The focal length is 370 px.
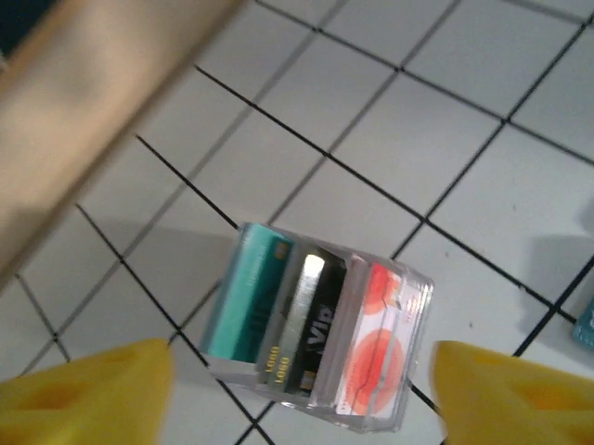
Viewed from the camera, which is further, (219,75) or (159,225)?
(219,75)

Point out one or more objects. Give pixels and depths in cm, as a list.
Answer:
- wooden wall (102, 102): 39.3 cm

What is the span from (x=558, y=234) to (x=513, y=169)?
0.055 meters

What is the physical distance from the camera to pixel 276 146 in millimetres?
339

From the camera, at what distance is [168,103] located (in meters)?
0.400

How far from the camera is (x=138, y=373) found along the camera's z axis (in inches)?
2.99

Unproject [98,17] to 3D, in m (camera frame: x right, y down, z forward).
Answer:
(-0.187, -0.198, 0.346)

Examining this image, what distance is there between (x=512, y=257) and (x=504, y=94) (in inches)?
5.16

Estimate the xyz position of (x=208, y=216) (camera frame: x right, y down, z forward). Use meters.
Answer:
(-0.080, -0.008, 0.340)

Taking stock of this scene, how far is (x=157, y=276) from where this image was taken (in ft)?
1.112

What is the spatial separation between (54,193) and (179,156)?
16.4 centimetres

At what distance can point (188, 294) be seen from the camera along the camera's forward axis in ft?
1.060

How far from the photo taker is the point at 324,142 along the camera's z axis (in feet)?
1.065

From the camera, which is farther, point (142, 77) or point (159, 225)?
point (142, 77)

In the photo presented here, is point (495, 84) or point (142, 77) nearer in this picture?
point (495, 84)

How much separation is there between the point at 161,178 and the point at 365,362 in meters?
0.267

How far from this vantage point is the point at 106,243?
1.214ft

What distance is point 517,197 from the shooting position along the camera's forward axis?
0.262m
